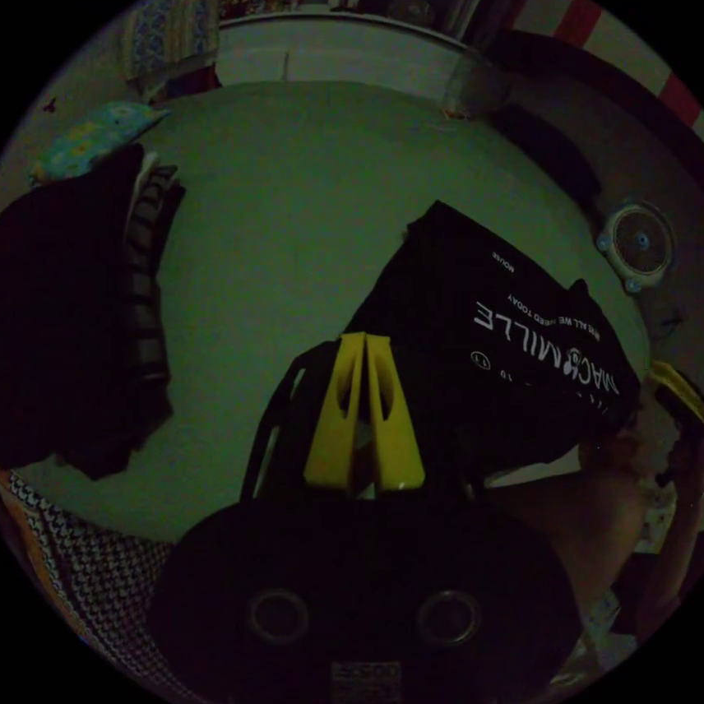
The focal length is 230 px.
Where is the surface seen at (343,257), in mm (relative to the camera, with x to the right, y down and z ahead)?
(-14, -139, 325)

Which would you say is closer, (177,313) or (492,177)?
(177,313)

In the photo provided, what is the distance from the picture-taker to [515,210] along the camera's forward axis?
1.509 ft

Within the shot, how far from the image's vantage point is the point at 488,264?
0.358 meters

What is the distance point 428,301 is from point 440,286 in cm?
3.9

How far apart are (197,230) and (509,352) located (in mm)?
539

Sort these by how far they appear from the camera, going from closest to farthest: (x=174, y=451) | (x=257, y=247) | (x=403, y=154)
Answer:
(x=174, y=451), (x=257, y=247), (x=403, y=154)

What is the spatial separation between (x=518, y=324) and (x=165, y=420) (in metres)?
0.543

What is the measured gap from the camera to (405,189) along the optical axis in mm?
402

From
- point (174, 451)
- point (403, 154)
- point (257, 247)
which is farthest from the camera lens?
point (403, 154)

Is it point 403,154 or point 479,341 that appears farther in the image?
point 403,154

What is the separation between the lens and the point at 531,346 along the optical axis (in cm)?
30.8

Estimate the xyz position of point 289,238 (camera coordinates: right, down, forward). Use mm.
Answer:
(-98, -172, 323)

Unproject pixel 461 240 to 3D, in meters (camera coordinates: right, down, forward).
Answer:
(0.199, -0.206, 0.365)

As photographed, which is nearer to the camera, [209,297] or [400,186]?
[209,297]

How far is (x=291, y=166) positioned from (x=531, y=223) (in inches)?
24.69

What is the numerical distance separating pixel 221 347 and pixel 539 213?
883 mm

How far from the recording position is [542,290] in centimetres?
35.3

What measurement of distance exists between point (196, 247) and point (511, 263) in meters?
0.559

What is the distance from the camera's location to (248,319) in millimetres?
281

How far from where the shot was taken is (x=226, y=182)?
0.348 meters

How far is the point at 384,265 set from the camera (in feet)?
1.092

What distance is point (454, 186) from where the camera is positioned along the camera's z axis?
0.440 meters
